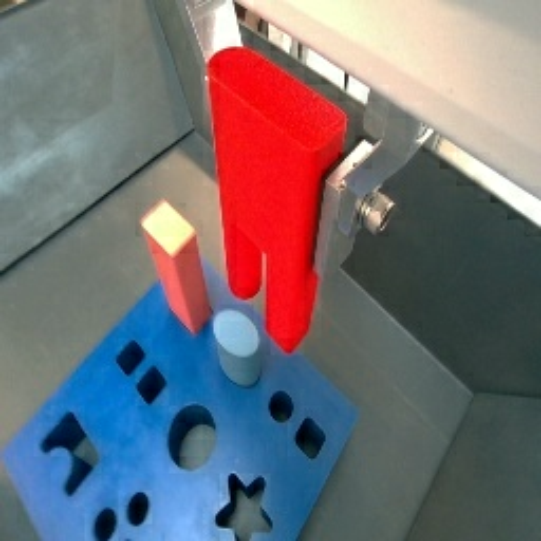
**Question:** Camera-to-spot at [32, 446] range?
**Answer:** 28.9 cm

**Question:** Ranking the spot at [455, 182] and the spot at [461, 372] by distance from the camera, which comes out farther?
**Answer:** the spot at [461, 372]

**Question:** I need the actual distance from the spot at [465, 290] to the spot at [455, 182], not the on-screen one.
**Answer:** 8.3 cm

**Question:** Can you estimate how far the spot at [461, 372] is from the spot at [389, 250]?
**Answer:** 12.7 cm

**Question:** Is the spot at [389, 250] in front of the spot at [449, 214], as seen from the camera? Write 1 for yes and 0 for no.
**Answer:** 0

**Question:** Give me the direct distance from the spot at [449, 214] to the spot at [104, 32].
**Answer:** 50.2 cm

**Question:** Depth to the spot at [104, 32], please.
**Answer:** 48.5 cm

**Question:** Give me the range from the camera to the spot at [465, 290].
**Answer:** 32.6 cm

